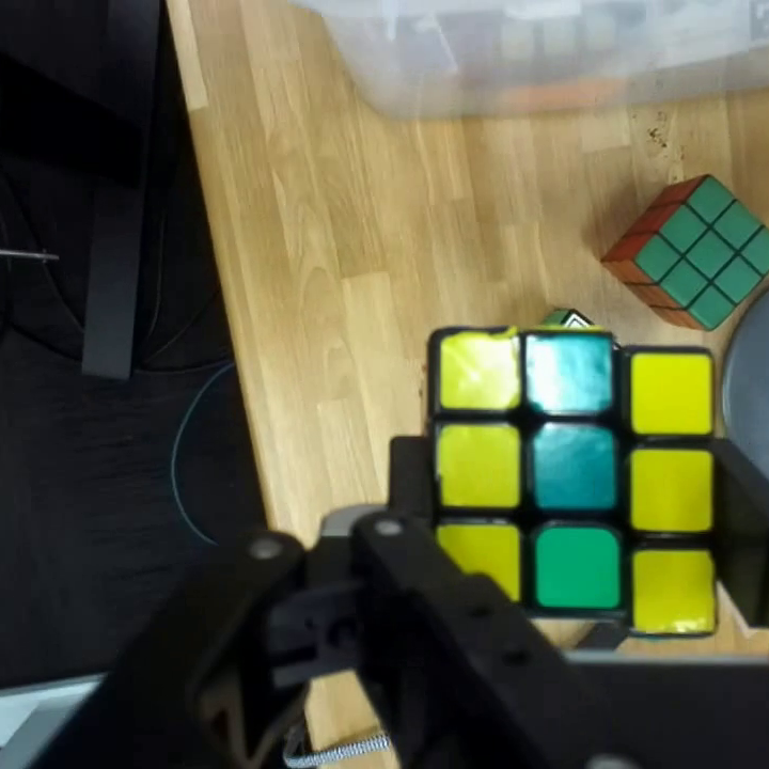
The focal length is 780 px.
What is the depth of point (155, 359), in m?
1.191
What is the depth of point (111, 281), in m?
1.032
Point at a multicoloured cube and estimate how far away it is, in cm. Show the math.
Location: (696, 252)
Endpoints: (647, 211), (744, 298)
Apparent size = √((744 − 647)² + (298 − 211)²) = 130 px
Real size ≈ 6.8 cm
Distance = focal length × real size / apparent size = 780 × 6.8 / 130 = 40.8 cm
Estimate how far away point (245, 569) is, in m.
0.108
